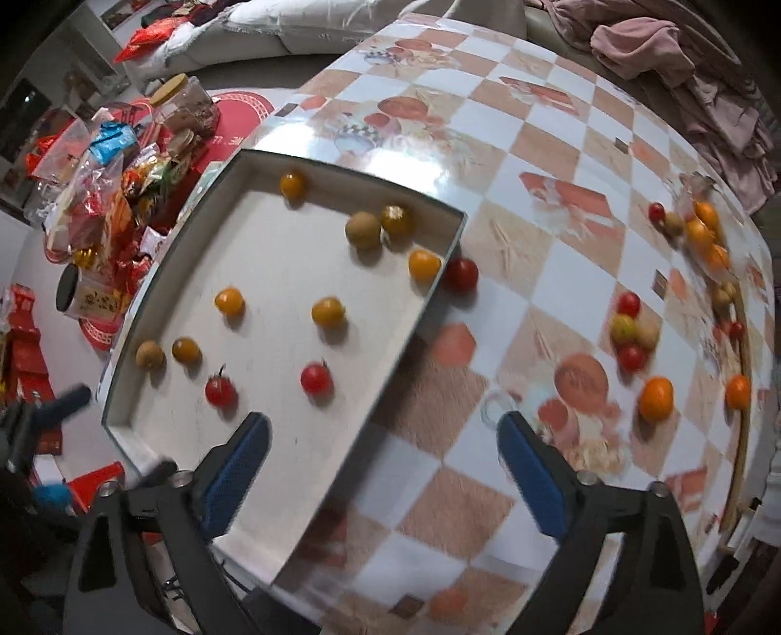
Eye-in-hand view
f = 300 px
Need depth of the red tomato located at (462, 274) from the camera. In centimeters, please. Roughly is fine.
19 cm

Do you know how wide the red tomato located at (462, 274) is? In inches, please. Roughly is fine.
1 in

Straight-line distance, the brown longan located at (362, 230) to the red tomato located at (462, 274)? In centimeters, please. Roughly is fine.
7 cm

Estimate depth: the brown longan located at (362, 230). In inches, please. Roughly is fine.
8 in

